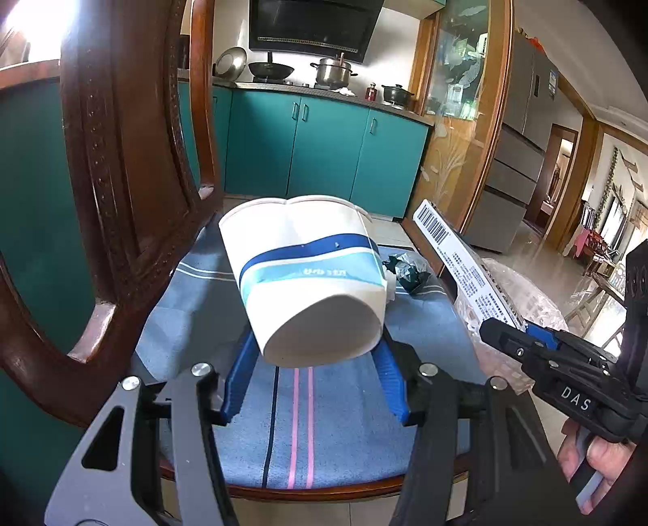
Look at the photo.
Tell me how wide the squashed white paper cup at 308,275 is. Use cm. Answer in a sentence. The estimated width of the squashed white paper cup at 308,275 is 5.9 cm.
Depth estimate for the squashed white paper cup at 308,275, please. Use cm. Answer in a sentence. The camera sees the squashed white paper cup at 308,275 at a depth of 8.8 cm.
